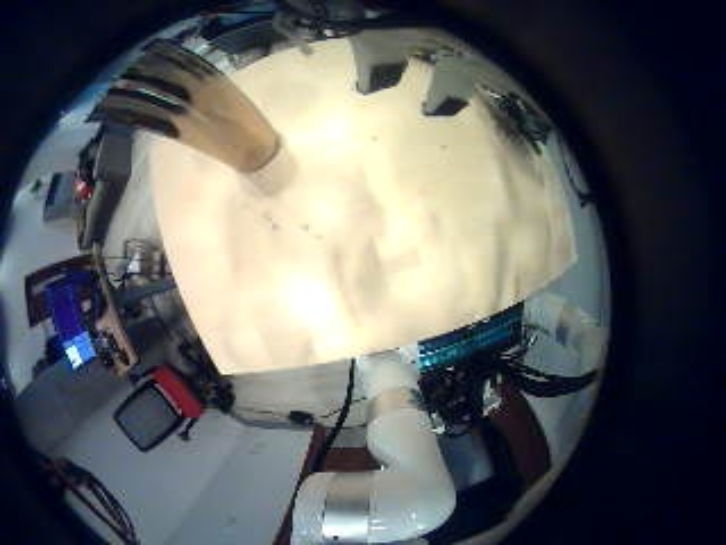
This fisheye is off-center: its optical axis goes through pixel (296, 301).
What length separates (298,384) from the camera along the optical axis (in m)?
1.268

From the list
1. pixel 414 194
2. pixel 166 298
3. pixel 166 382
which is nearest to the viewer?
pixel 414 194

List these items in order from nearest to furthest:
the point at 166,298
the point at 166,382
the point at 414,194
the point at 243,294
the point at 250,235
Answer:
the point at 414,194, the point at 250,235, the point at 243,294, the point at 166,382, the point at 166,298

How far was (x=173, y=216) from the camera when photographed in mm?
320

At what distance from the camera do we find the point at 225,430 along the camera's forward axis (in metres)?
1.470

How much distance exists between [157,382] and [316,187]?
65.04 inches

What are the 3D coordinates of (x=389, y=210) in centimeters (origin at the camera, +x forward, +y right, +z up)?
(21.8, 13.5, 13.9)

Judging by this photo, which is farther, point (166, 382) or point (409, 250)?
point (166, 382)

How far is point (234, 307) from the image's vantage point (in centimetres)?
34.1

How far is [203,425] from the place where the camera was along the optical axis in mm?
1434

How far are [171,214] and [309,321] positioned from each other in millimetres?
413

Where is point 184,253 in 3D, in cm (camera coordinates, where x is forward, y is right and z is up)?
(33.8, -26.5, 11.4)

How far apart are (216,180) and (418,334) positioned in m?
0.480

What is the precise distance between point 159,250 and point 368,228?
172.0cm

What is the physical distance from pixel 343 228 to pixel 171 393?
1.468m

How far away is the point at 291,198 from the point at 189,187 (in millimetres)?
251

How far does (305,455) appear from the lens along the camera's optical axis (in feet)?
3.499

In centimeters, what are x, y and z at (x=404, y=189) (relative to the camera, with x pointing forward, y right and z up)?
(20.0, 16.1, 17.2)

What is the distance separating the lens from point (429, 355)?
30.3 centimetres

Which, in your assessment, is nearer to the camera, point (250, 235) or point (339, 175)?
point (339, 175)

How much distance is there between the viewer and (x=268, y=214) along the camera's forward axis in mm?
268

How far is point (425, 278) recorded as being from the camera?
231 mm

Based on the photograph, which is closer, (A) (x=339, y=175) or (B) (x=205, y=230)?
(A) (x=339, y=175)
